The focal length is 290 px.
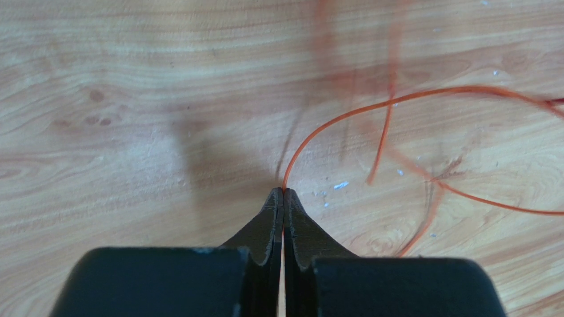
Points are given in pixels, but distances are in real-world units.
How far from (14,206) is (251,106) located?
4.42 inches

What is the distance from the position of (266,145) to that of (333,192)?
4.8cm

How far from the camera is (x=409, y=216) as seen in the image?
0.585 feet

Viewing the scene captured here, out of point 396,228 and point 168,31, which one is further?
point 396,228

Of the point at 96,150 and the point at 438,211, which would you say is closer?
the point at 96,150

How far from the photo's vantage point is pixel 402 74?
15.5 centimetres

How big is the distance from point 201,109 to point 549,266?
287mm

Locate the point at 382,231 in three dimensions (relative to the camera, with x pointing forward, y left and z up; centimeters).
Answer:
(17.6, -6.2, -4.5)

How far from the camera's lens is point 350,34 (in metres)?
0.144

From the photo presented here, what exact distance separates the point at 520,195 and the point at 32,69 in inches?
11.27

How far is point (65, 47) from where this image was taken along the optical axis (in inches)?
4.59

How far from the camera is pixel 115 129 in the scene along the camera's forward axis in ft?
0.419

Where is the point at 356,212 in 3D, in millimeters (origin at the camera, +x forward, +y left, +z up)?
(168, -44, -32)

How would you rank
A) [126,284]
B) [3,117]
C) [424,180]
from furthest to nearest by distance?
1. [424,180]
2. [3,117]
3. [126,284]

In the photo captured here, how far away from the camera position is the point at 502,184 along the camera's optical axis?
192 millimetres

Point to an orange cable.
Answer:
(397, 99)

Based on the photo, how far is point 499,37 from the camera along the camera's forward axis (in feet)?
0.543

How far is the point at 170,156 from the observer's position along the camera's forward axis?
13.6 centimetres
